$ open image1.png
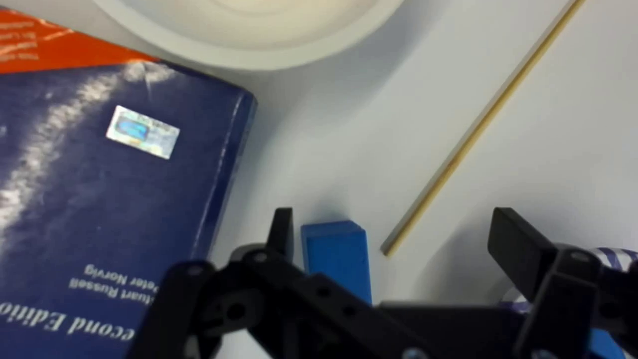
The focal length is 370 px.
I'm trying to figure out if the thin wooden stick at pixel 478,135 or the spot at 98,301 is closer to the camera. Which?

the spot at 98,301

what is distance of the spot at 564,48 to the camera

230 millimetres

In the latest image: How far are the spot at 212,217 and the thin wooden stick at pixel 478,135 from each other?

164 millimetres

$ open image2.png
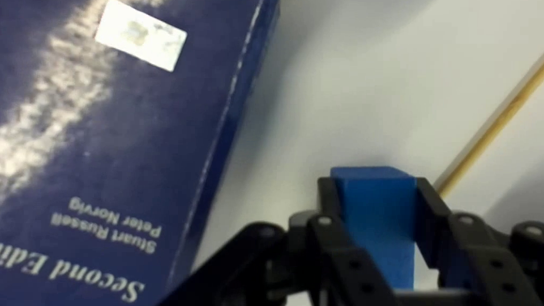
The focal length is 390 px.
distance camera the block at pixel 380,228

155 millimetres

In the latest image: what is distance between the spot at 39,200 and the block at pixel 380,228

125 millimetres

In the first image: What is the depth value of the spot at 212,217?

163 millimetres

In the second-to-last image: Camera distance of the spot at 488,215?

230 millimetres

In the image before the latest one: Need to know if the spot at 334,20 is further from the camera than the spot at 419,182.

no

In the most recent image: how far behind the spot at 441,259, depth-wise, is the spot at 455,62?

56 millimetres

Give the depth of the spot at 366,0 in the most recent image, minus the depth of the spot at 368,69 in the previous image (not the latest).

-32 millimetres

